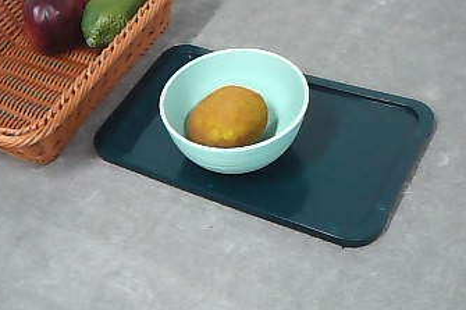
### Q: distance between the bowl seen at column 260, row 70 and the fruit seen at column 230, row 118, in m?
0.064 m.

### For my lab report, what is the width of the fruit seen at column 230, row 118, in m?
0.066 m.

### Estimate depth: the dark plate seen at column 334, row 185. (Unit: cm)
50.7 cm.

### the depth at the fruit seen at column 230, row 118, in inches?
20.0 in.

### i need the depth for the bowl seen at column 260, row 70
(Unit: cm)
54.1 cm.

